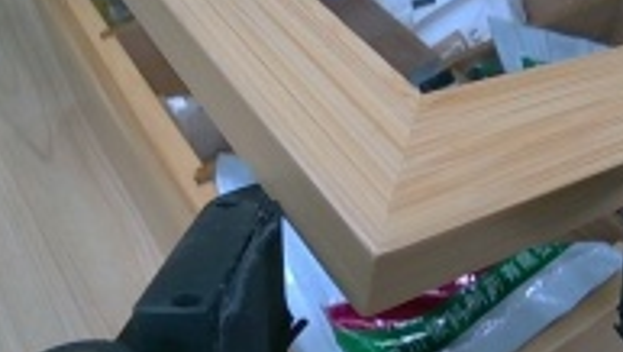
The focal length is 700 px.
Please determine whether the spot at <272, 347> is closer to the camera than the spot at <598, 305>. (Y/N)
Y
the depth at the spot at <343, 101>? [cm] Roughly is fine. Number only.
10
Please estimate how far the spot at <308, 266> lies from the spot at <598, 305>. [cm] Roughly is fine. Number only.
6
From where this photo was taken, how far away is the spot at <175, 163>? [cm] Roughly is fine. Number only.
17
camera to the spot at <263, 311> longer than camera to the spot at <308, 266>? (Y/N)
N
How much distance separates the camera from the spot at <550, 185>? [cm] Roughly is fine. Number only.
9
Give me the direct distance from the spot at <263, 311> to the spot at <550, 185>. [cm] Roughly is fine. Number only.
4
